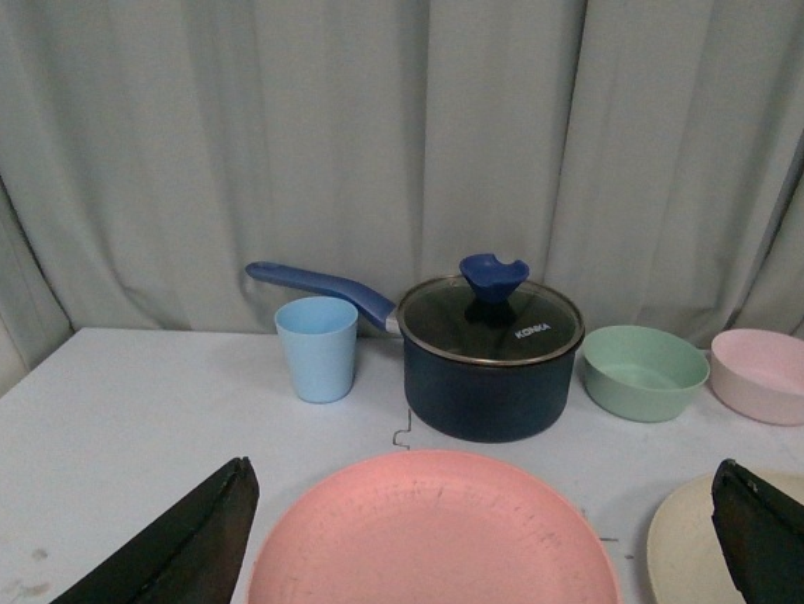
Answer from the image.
The forward distance from the fingertips along the gripper's axis to the pink plate at (424,561) is 18.3 centimeters.
To be in line with the pink plate at (424,561), the fingertips should slide 0.7 centimeters to the left.
In the wrist camera frame, the gripper points at the pink plate at (424,561) by going down.
